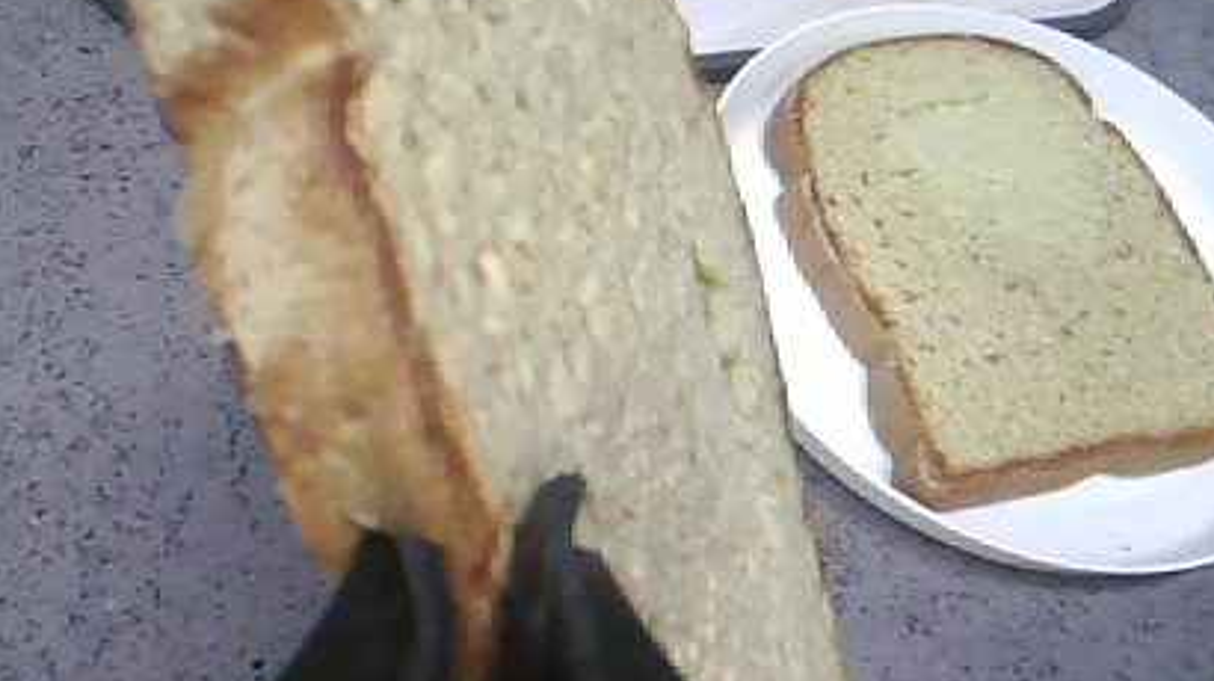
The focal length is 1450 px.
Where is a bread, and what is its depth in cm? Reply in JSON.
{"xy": [1034, 315], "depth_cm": 37.8}
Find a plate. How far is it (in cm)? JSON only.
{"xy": [1185, 516], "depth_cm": 37.1}
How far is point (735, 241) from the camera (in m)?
0.190
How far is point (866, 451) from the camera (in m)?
0.366
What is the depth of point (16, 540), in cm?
31.8
